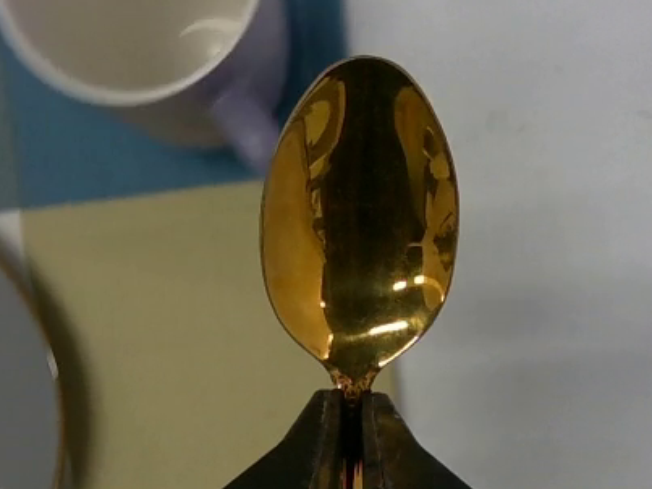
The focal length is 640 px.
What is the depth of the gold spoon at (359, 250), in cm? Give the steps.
True size ≈ 6.9 cm
Edges: (359, 57), (359, 395)
Size in the image = 395 - 57 = 338 px
Depth = focal length * true size / size in the image = 640 * 6.9 / 338 = 13.1 cm
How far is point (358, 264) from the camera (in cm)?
13.1
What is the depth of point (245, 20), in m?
0.18
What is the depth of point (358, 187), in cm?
13.0
